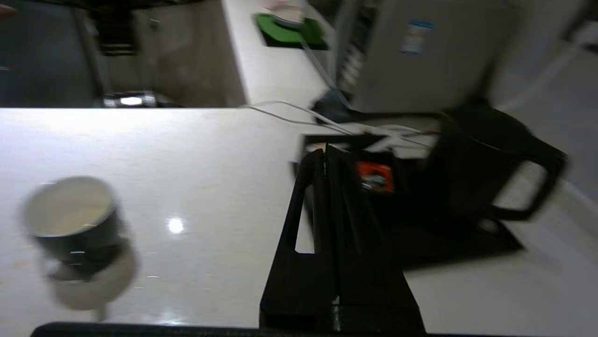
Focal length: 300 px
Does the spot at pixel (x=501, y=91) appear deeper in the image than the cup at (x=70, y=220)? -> Yes.
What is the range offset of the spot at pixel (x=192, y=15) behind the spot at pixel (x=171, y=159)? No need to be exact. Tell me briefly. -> Roughly 1007 millimeters farther from the camera.
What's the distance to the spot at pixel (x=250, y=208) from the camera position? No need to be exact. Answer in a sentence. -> It's about 484 millimeters away.
